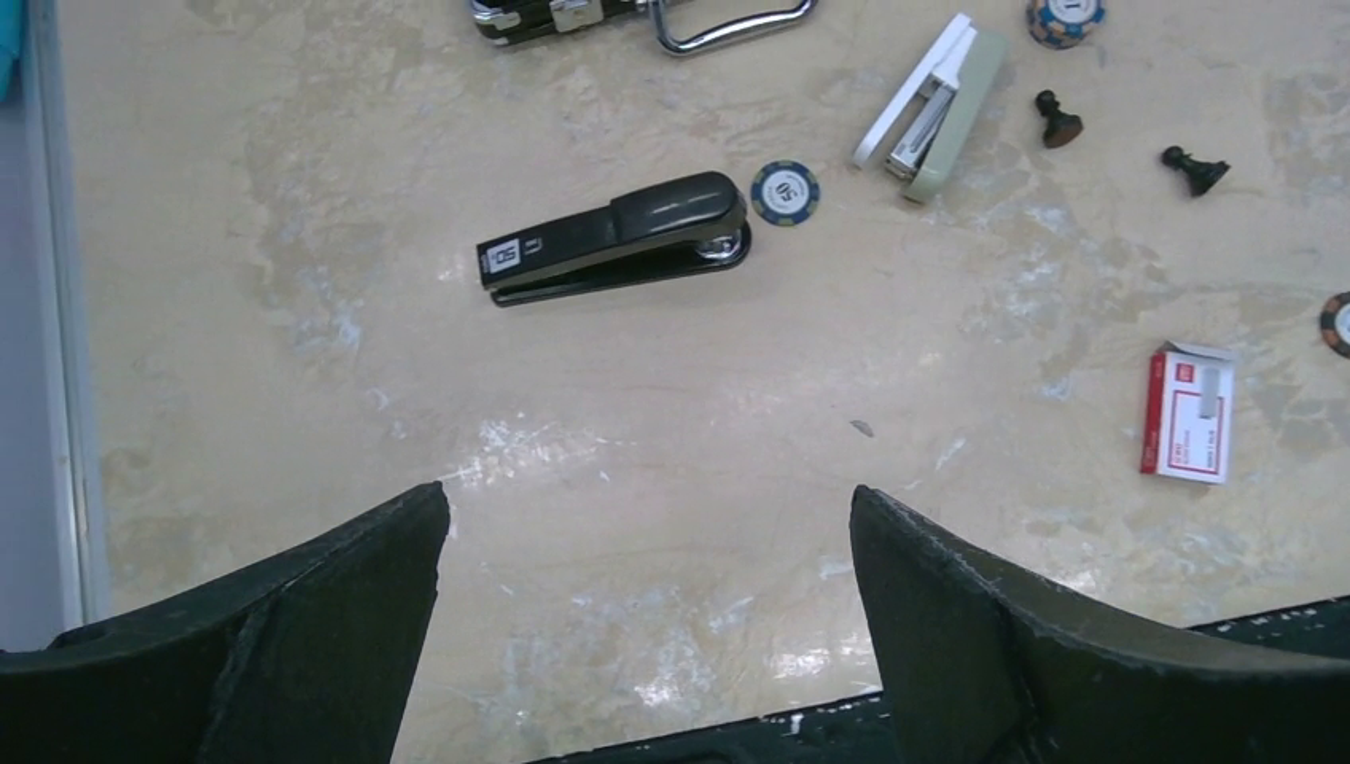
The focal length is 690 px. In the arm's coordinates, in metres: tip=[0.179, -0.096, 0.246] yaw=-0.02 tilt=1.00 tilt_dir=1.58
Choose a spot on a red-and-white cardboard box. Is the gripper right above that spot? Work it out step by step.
Red-and-white cardboard box: pixel (1188, 420)
Where the gripper would land: (682, 496)
Offset right in the picture ≈ 0.274 m
Offset up in the picture ≈ 0.041 m
Picture right, in the arm's axes = (cos(yaw), sin(yaw)) = (cos(-0.02), sin(-0.02)) = (1.000, -0.020)
Picture up, in the arm's axes = (-sin(yaw), cos(yaw)) = (0.020, 1.000)
Move = offset right × picture right + offset up × picture up = 0.274 × (1.000, -0.020) + 0.041 × (0.020, 1.000) = (0.275, 0.036) m
Goal = tip + move = (0.179, -0.096) + (0.275, 0.036) = (0.454, -0.060) m
Distance to move = √(0.275² + 0.036²) = 0.277 m
Lined up (within 0.02 m)? 0.277 ≥ 0.02, so no
